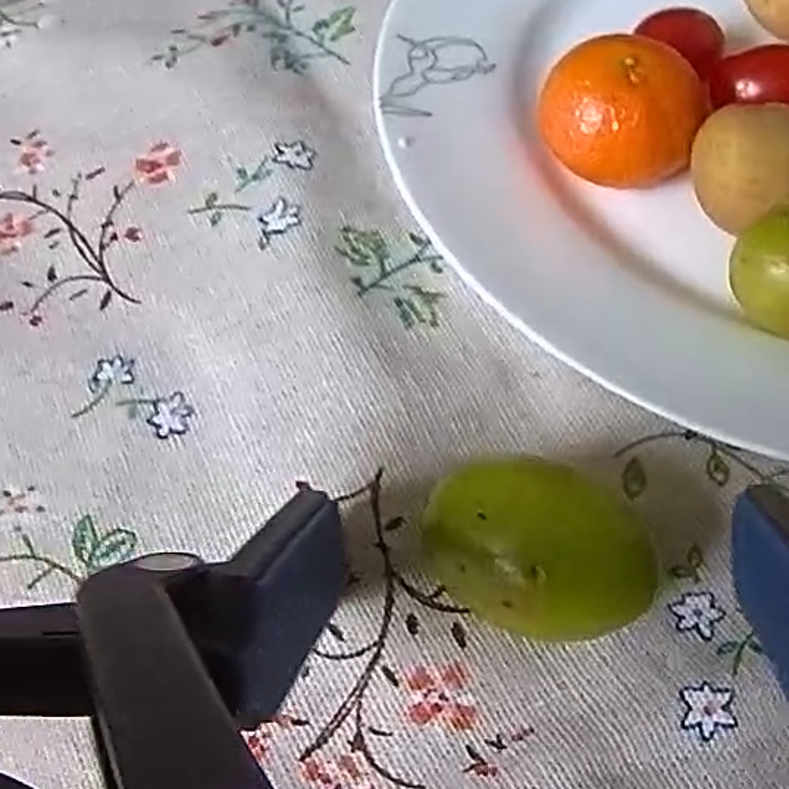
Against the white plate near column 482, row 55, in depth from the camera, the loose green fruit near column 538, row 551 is closer.
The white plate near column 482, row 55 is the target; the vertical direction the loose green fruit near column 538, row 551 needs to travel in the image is up.
